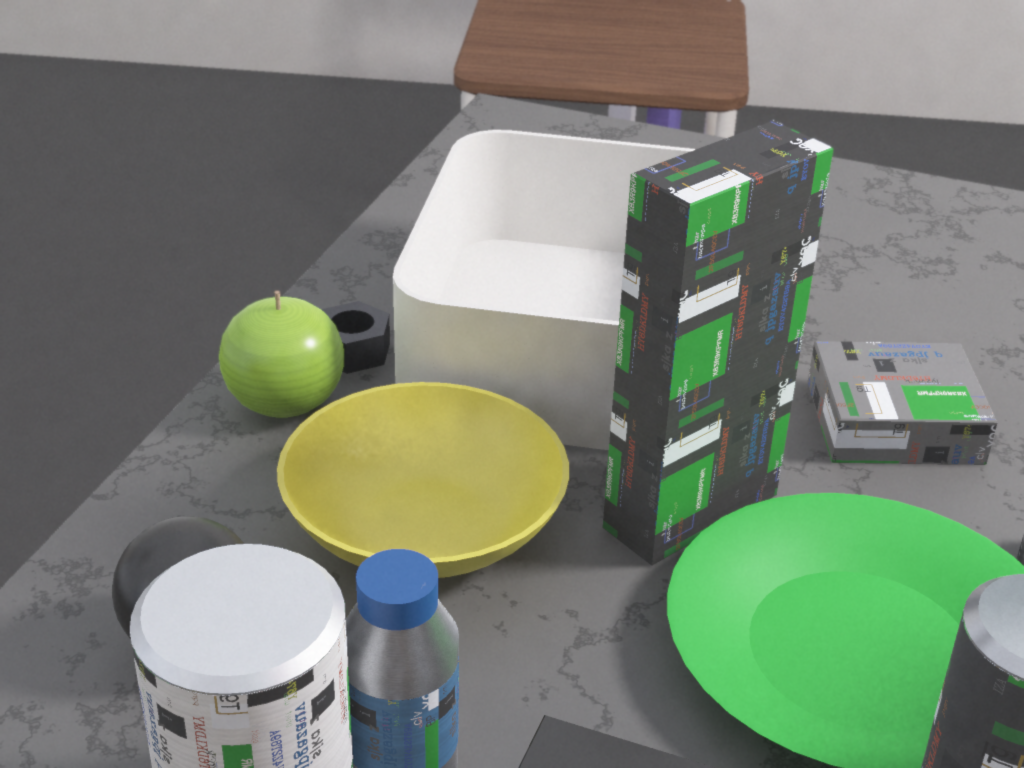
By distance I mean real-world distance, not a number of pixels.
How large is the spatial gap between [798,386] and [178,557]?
374 millimetres

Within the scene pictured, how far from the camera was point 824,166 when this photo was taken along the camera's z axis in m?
0.65

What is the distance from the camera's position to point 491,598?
68.9cm

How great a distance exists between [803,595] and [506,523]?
144mm

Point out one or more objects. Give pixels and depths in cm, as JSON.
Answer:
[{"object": "bottle", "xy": [402, 666], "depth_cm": 55.0}, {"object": "bowl", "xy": [424, 474], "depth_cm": 75.6}]

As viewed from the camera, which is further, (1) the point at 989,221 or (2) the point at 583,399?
(1) the point at 989,221

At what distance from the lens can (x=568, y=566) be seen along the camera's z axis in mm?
708

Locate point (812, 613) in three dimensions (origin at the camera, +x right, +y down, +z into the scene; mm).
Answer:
(136, 104, 681)

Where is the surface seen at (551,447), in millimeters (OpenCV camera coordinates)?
(19, 31, 728)

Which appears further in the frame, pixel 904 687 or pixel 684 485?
pixel 684 485

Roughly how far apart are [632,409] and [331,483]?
0.16 metres

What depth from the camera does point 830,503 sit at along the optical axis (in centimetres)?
72.2

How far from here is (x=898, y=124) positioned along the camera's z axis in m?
3.20

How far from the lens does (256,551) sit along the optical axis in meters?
0.55

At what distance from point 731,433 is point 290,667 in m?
0.27

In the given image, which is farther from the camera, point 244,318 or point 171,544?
point 244,318

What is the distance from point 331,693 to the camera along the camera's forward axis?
1.719 feet

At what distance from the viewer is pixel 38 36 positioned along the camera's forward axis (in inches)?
131.91
